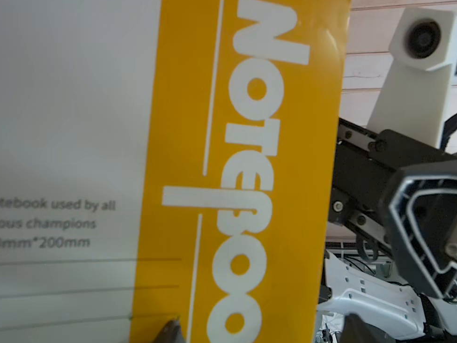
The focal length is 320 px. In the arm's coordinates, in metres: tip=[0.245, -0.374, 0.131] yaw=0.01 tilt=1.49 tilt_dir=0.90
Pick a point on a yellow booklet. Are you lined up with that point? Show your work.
Yellow booklet: pixel (82, 78)
Spot straight below the gripper: (241, 328)
Gap right in the image ≈ -0.049 m
Gap up in the image ≈ 0.053 m
Image right, in the arm's axes = (cos(yaw), sin(yaw)) = (cos(0.01), sin(0.01)) = (1.000, 0.010)
Image up, in the arm's axes = (-sin(yaw), cos(yaw)) = (-0.010, 1.000)
Move = gap right * image right + gap up * image up = -0.049 * (1.000, 0.010) + 0.053 * (-0.010, 1.000) = (-0.050, 0.053) m
New position = tip + move = (0.245, -0.374) + (-0.050, 0.053) = (0.195, -0.321) m
Distance to move = sqrt((-0.050)^2 + 0.053^2) = 0.073 m
Lined up (within 0.02 m)? 0.073 >= 0.02, so no
